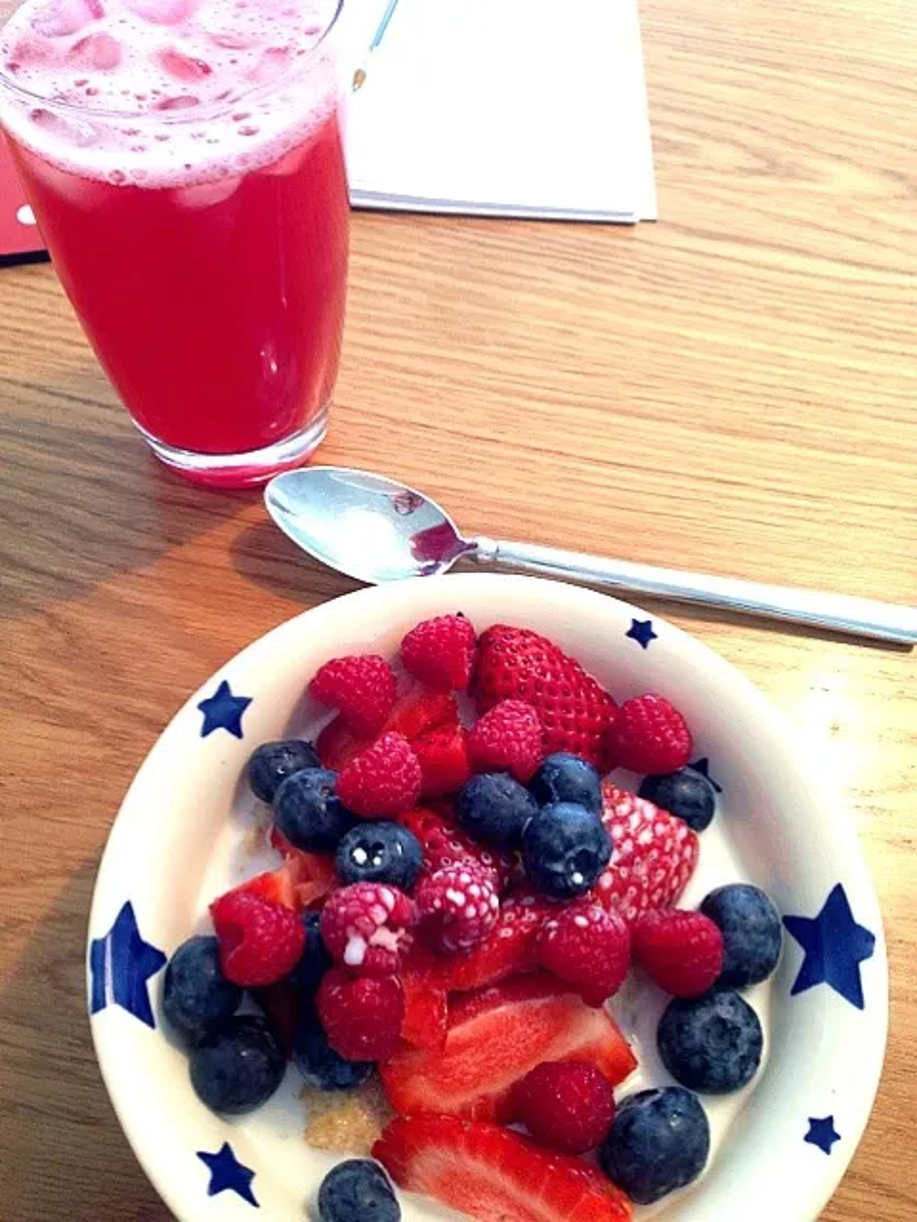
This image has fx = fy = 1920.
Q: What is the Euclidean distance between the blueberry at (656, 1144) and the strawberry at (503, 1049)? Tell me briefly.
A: The distance separating the blueberry at (656, 1144) and the strawberry at (503, 1049) is roughly 31mm.
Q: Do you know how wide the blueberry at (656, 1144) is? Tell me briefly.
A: The breadth of the blueberry at (656, 1144) is about 17mm.
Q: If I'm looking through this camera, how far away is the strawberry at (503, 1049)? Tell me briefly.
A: The strawberry at (503, 1049) has a depth from the camera of 329mm.
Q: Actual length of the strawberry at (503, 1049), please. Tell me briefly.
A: The longest visible dimension of the strawberry at (503, 1049) is 40mm.
